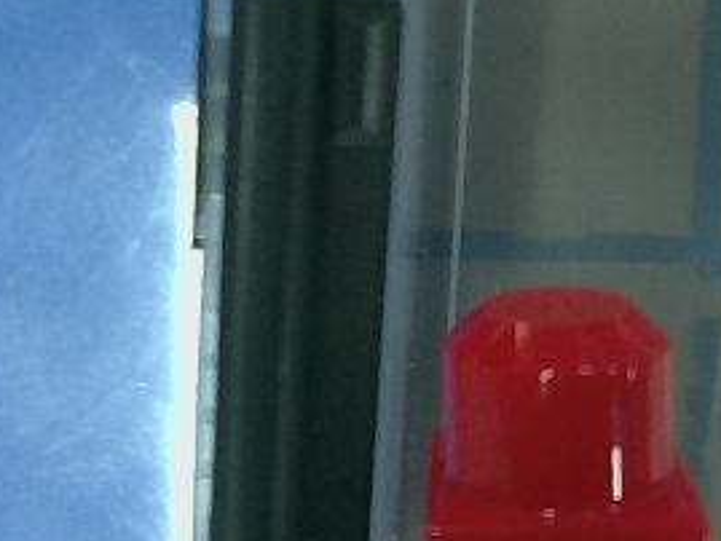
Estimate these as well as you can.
What's the depth of the black latch bar at 296,349 in this frame? A rough figure will do. Don't use digits. seven inches
Give the depth of the surface at 510,312 relative to the camera. A rough figure will do. Don't use digits. six inches
Camera distance of the surface at 108,370? A rough figure will do. Don't use digits. sixteen inches
Can you see whether the surface at 33,507 or the surface at 379,52 is farther from the camera? the surface at 33,507
If I'm looking through this camera, how far away is the surface at 57,151? A rough figure will do. Don't use digits. sixteen inches
Judging from the image, how far is the surface at 510,312 from the surface at 33,507? A rough figure will do. Don't use digits. twelve inches
How far away from the viewer does the surface at 406,499 sit? A rough figure will do. Don't use digits. eight inches
What's the depth of the surface at 81,277 in this frame? A rough figure will do. Don't use digits. sixteen inches
